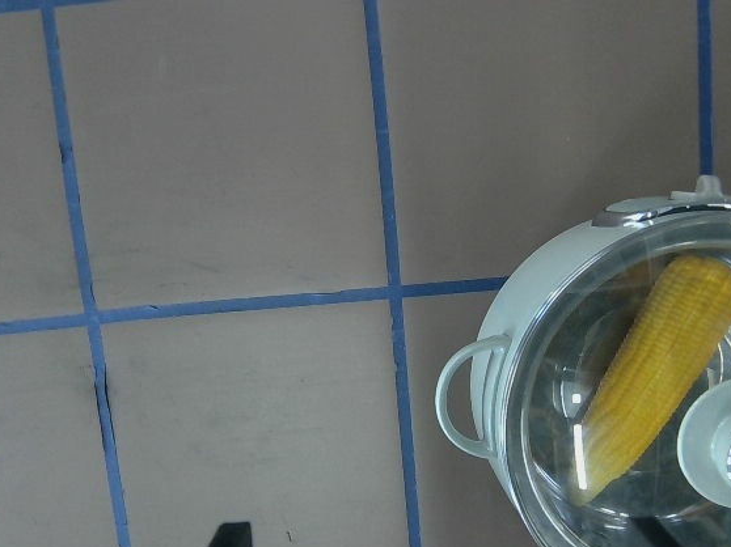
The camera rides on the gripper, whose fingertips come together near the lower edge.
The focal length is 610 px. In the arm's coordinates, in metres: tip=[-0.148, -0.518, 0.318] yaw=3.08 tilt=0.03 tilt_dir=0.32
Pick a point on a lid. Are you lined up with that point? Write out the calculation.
Lid: pixel (684, 313)
Going straight down, the gripper lands at: (413, 341)
Error right in the image ≈ 0.166 m
Error up in the image ≈ 0.032 m
Image right, in the arm's axes = (cos(yaw), sin(yaw)) = (cos(3.08), sin(3.08)) = (-0.998, 0.062)
Image up, in the arm's axes = (-sin(yaw), cos(yaw)) = (-0.062, -0.998)
Move = error right × image right + error up × image up = 0.166 × (-0.998, 0.062) + 0.032 × (-0.062, -0.998) = (-0.168, -0.022) m
Goal = tip + move = (-0.148, -0.518) + (-0.168, -0.022) = (-0.316, -0.540) m
Length of the move = √((-0.168)² + (-0.022)²) = 0.169 m
Lined up (within 0.02 m)? 0.169 ≥ 0.02, so no
